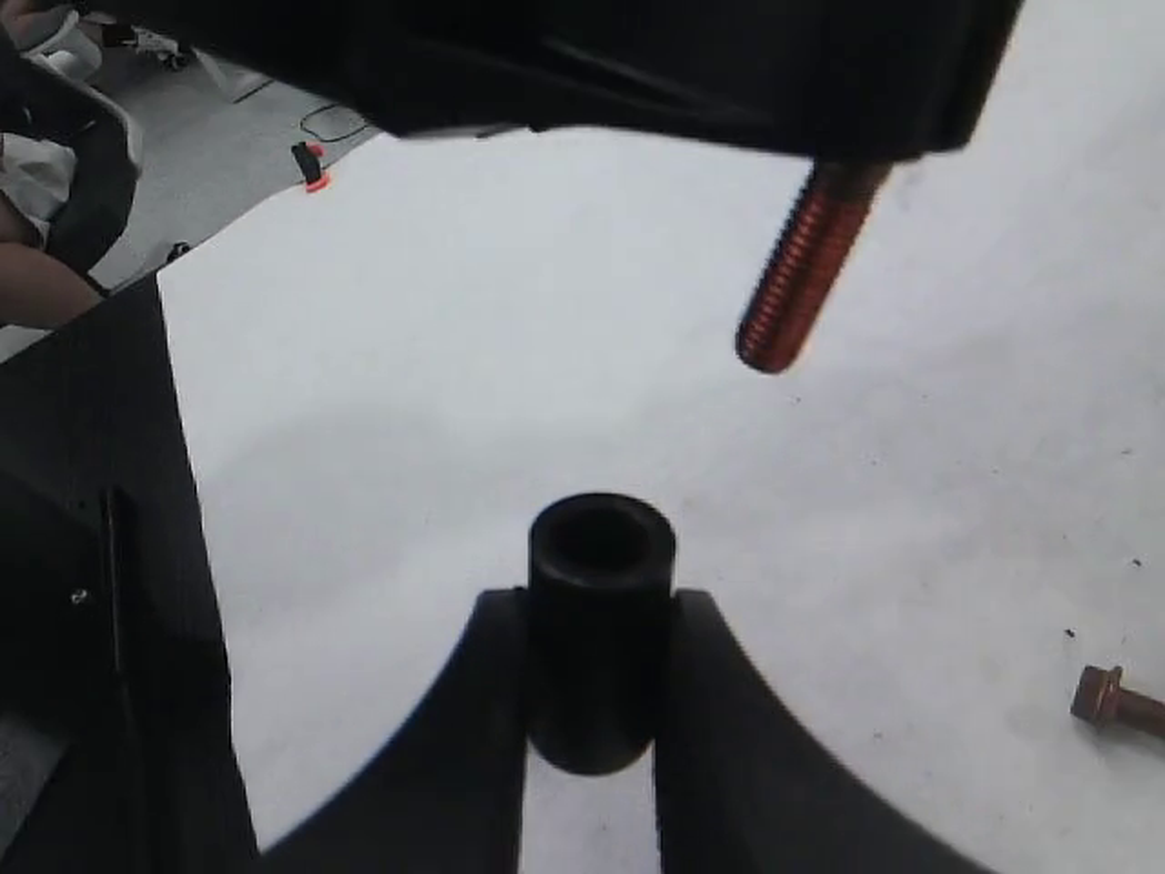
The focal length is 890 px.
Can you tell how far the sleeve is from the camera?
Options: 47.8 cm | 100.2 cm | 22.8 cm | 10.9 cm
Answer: 10.9 cm
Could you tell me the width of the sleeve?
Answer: 1.7 cm
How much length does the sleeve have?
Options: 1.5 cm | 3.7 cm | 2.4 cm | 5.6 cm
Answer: 3.7 cm
